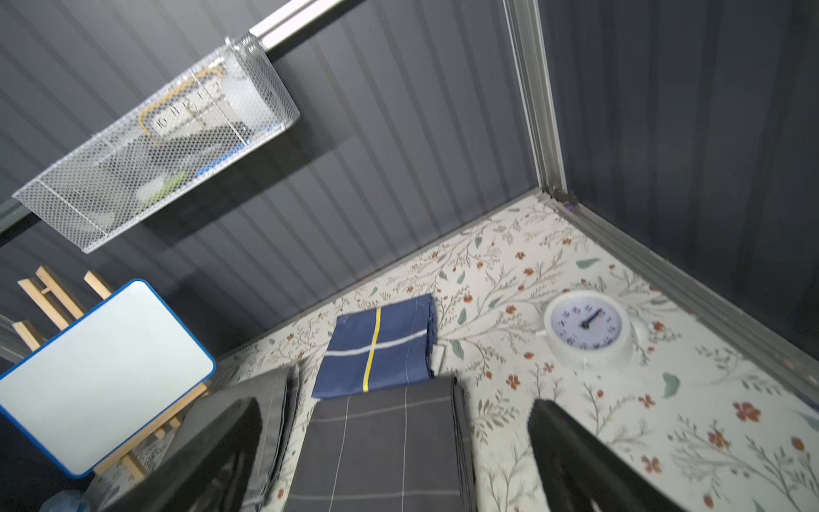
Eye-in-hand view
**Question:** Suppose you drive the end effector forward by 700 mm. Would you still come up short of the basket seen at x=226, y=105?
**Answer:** no

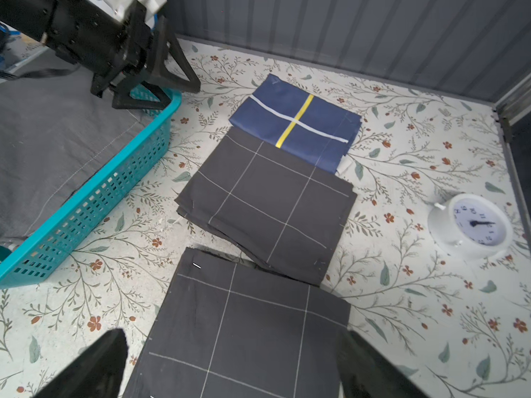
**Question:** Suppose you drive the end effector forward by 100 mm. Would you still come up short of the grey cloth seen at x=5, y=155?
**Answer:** yes

